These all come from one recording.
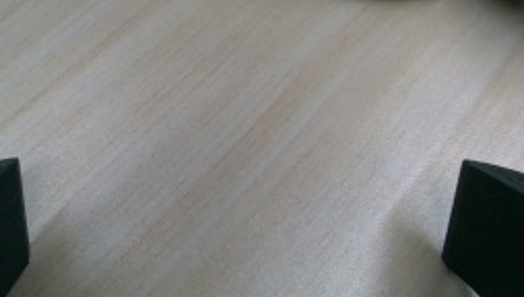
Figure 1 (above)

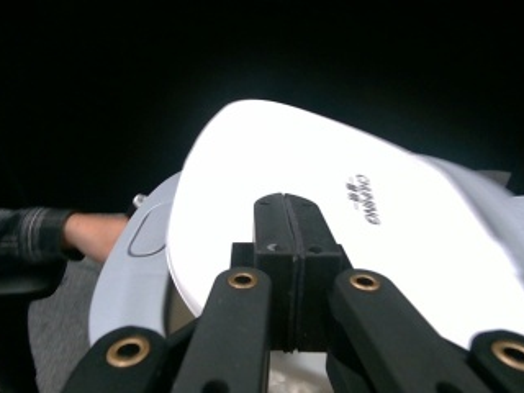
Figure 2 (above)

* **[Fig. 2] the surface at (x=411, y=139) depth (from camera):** 132.5 cm
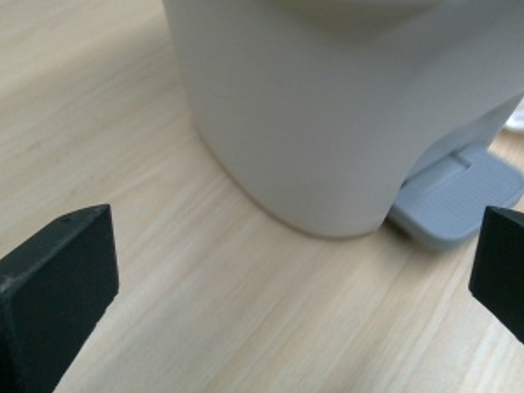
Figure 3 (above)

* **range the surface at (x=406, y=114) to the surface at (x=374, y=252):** 9.1 cm
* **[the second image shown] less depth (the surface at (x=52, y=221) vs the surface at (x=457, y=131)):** The surface at (x=52, y=221)
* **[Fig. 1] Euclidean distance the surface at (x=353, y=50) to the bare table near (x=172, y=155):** 5.9 cm
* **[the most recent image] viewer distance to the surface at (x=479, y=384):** 16.4 cm
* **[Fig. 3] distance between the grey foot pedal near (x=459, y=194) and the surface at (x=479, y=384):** 8.7 cm
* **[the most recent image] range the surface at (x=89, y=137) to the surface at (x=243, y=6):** 17.8 cm
